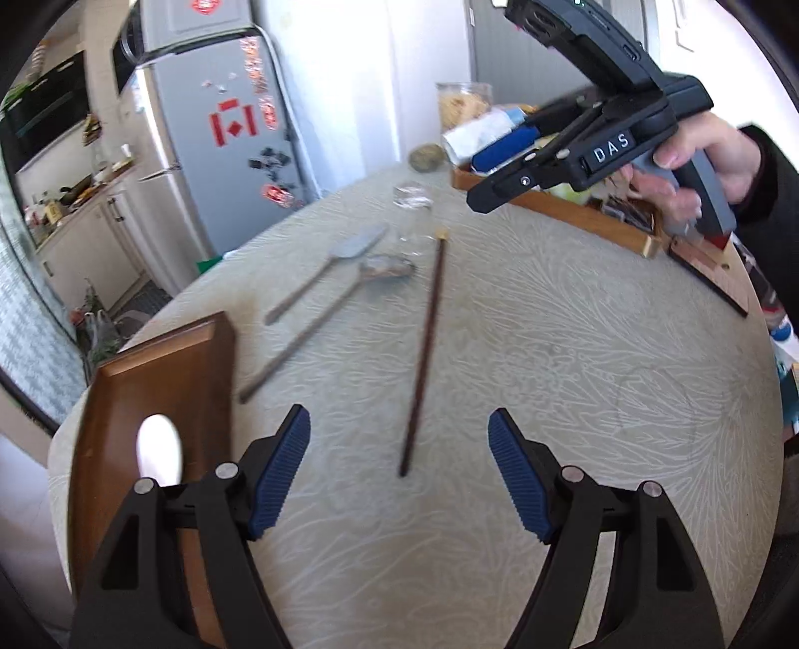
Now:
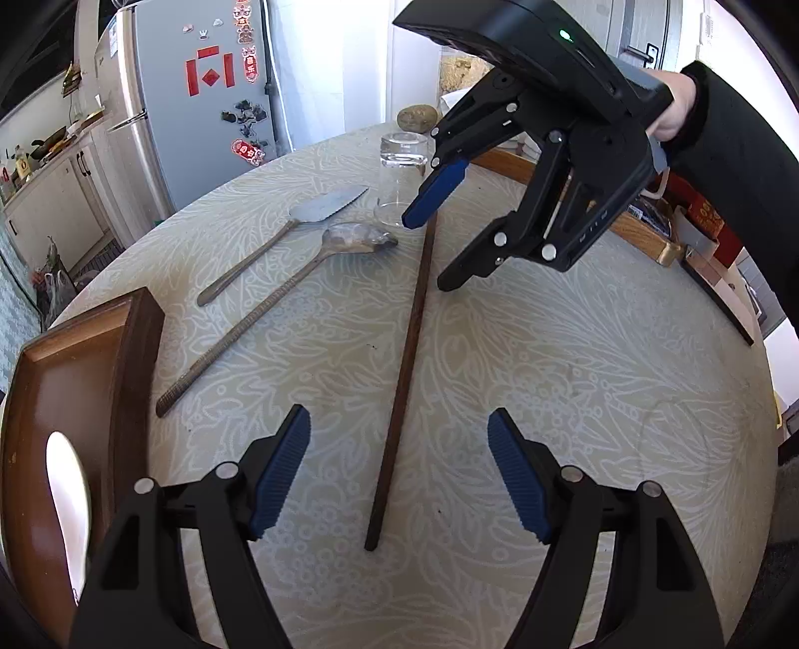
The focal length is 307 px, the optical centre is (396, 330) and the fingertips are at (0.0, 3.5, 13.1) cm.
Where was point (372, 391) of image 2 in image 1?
[401, 371]
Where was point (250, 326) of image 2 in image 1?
[310, 335]
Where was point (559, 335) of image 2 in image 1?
[542, 323]
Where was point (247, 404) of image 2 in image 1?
[312, 386]
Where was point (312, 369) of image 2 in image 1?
[359, 360]
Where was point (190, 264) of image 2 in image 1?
[254, 294]
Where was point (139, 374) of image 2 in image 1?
[223, 374]
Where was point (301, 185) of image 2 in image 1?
[336, 228]
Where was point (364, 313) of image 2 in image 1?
[393, 320]
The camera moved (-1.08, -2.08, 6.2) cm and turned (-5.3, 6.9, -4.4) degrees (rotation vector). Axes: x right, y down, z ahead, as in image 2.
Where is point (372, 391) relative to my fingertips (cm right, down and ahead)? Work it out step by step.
In image 1: (401, 371)
Lens distortion: small
Without the rotation = (401, 371) rotated by (5.3, -6.9, 4.4) degrees = (362, 341)
Shift in y = 341 - 391 = -50 px
Pixels from centre = 341 - 330 = 11 px
Depth = (focal length * move down - pixels from centre * move ahead) / shift = (307 * (-2.08) - 11 * 6.2) / (-50) = (-638.56 - 68.2) / (-50) = -706.76 / (-50) = 14.1 cm
Right of the camera = (x - centre x) * depth / focal length = (372 - 396) * 14.1 / 307 = -1.1 cm
Down from the camera = (y - centre y) * depth / focal length = (391 - 330) * 14.1 / 307 = 2.8 cm
From the fingertips = (right, down, depth) - fingertips = (-1.1, 2.8, 14.1) - (0.0, 3.5, 13.1) = (-1.1, -0.7, 1.0) cm
Between the fingers? maybe
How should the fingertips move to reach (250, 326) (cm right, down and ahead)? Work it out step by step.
In image 1: (310, 335)
Lens distortion: small
Without the rotation = (310, 335) rotated by (5.3, -6.9, 4.4) degrees = (269, 298)
Shift in y = 298 - 326 = -28 px
Pixels from centre = 298 - 330 = -32 px
Depth = (focal length * move down - pixels from centre * move ahead) / shift = (307 * (-2.08) - (-32) * 6.2) / (-28) = (-638.56 - (-198.4)) / (-28) = -440.16 / (-28) = 15.7 cm
Right of the camera ≈ -8.0 cm
Down from the camera ≈ -0.2 cm
From the fingertips = (right, down, depth) - fingertips = (-8.0, -0.2, 15.7) - (0.0, 3.5, 13.1) = (-8.0, -3.7, 2.6) cm
Between the fingers? no
